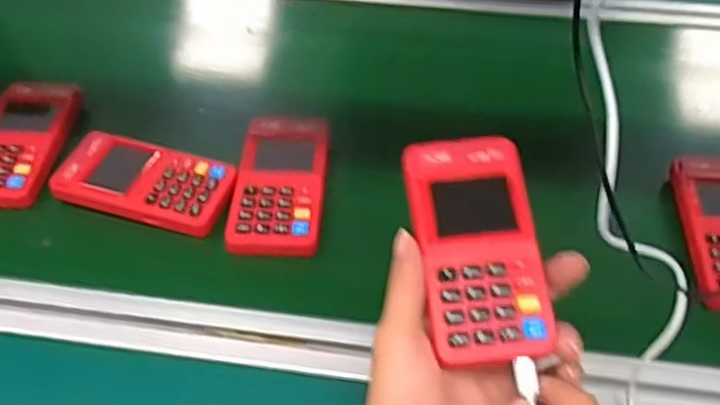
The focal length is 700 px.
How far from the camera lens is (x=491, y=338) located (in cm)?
39.1

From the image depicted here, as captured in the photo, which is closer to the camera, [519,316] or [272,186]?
[519,316]

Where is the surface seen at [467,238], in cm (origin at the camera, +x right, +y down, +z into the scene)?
(6.4, 2.1, 41.4)

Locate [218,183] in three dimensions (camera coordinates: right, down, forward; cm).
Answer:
(-11.3, -1.5, 55.7)

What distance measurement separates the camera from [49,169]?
1.893 feet

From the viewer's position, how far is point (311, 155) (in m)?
0.58

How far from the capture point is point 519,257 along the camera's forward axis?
0.41m

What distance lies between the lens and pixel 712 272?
1.620 feet

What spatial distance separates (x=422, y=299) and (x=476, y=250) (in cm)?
4.4

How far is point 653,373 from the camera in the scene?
0.63 m

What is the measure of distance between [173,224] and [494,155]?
0.815ft

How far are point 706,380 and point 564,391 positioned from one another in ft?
1.01

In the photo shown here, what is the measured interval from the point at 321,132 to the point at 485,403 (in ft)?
0.90

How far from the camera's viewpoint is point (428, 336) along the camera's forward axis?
15.49 inches

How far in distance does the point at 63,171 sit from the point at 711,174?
0.51 metres

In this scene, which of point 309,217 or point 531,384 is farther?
point 309,217

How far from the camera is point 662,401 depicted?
2.055 ft

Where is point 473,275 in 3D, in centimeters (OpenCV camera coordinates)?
(6.5, 4.2, 40.4)

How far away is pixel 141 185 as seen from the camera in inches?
21.62

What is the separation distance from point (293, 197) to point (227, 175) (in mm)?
62

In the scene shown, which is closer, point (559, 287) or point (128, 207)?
point (559, 287)
